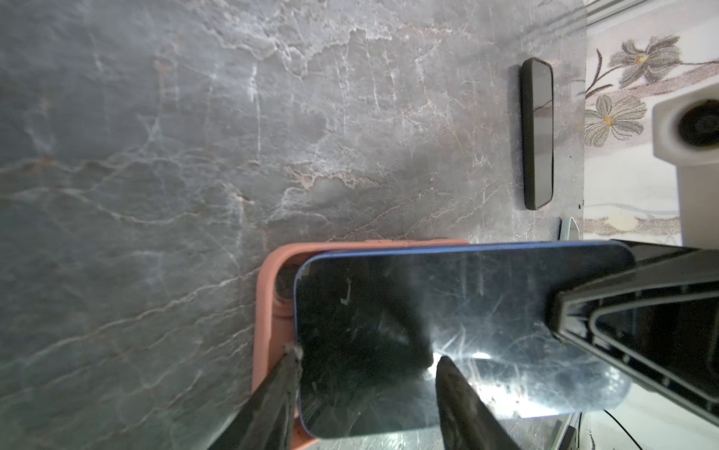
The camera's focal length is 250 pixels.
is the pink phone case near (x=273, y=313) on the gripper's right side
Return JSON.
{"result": false}
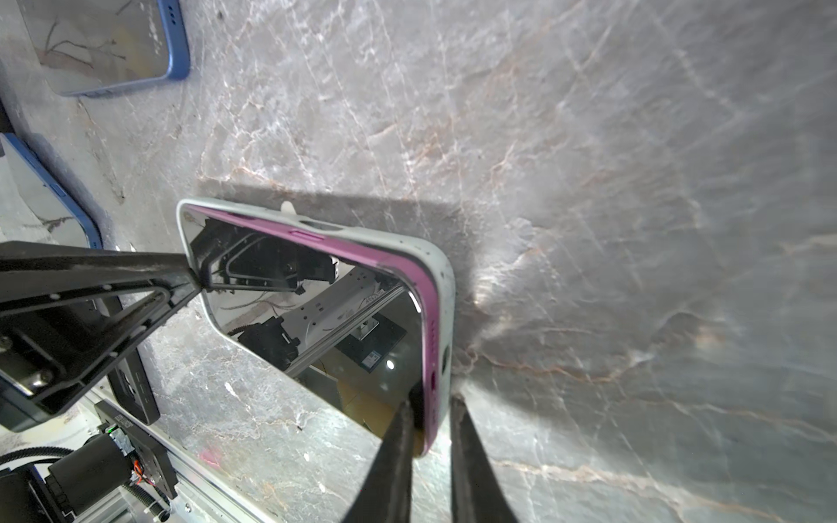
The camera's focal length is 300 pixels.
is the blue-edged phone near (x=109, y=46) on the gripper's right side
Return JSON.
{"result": false}
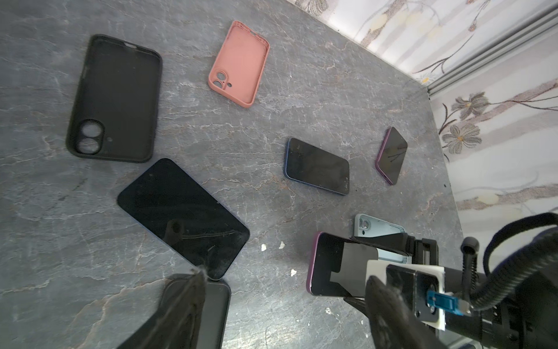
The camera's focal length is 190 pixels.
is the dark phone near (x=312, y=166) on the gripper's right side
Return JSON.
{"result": true}
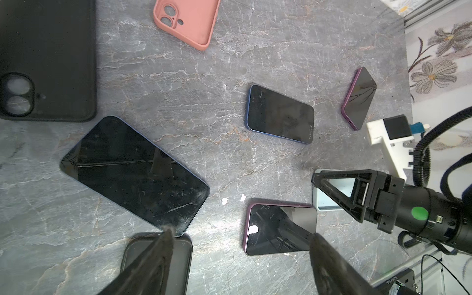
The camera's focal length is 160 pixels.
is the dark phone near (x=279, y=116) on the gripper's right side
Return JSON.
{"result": true}
